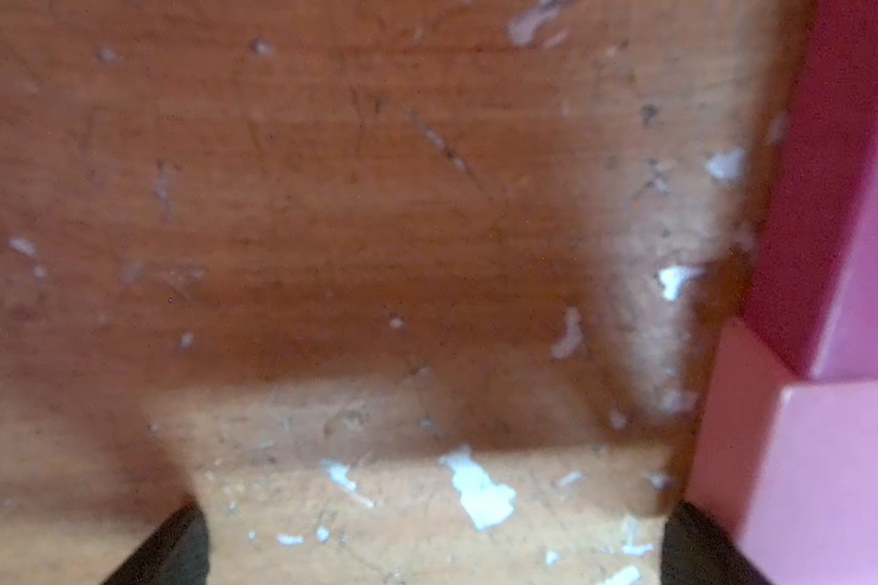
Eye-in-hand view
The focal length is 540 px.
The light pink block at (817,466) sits 6.1 centimeters from the gripper's fingertips.
